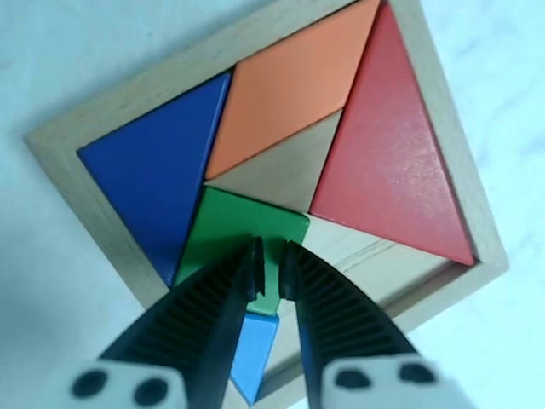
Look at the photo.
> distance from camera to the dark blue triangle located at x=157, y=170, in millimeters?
113 mm
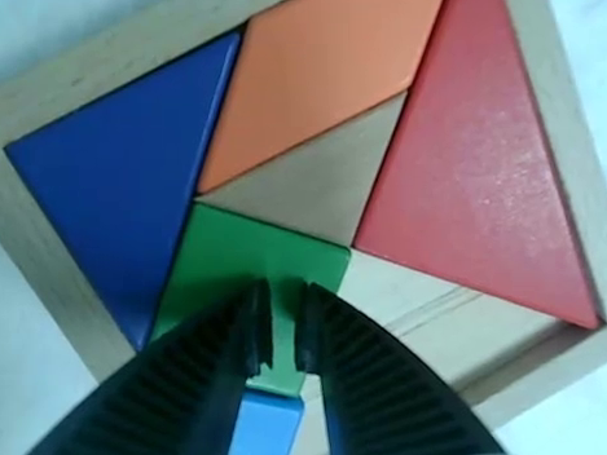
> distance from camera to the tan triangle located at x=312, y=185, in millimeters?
121 mm
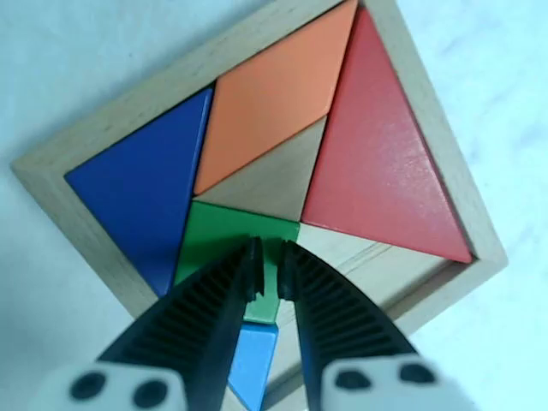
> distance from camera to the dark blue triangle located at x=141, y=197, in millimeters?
114 mm
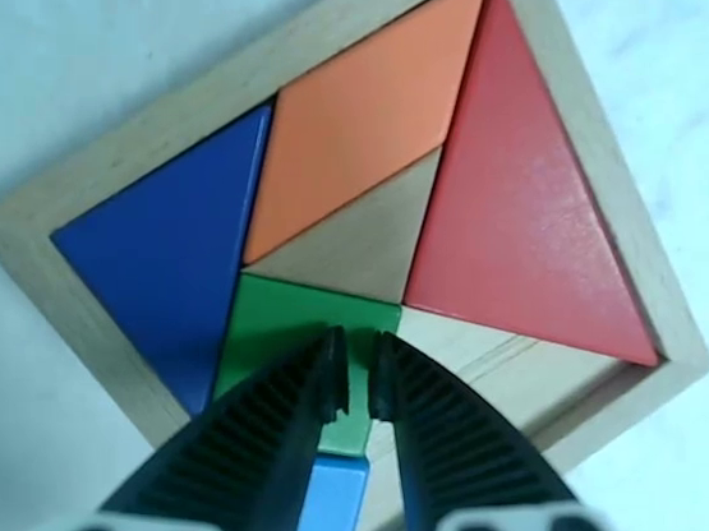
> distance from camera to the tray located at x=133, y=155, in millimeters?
112 mm
